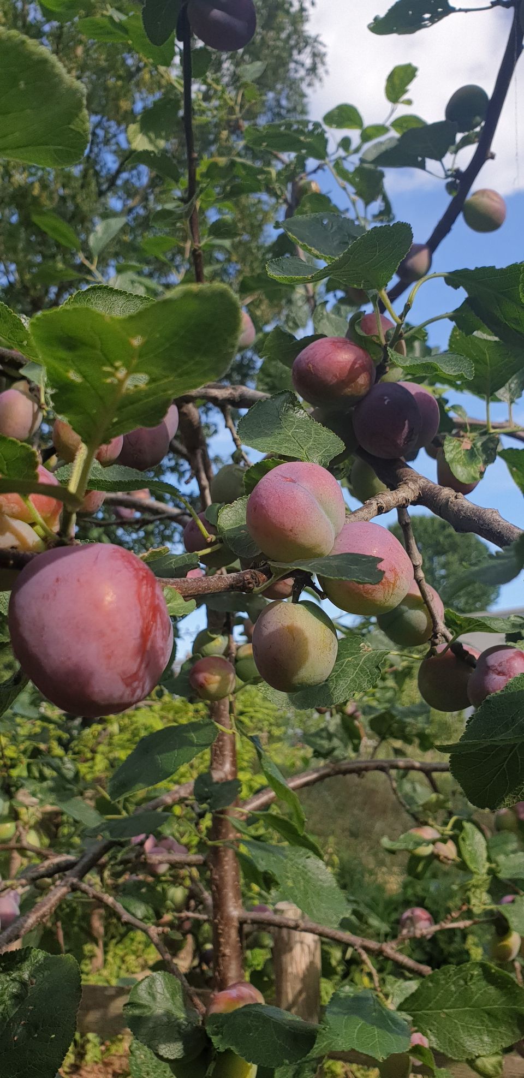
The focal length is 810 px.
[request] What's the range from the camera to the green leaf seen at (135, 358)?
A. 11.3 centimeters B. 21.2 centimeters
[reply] B. 21.2 centimeters
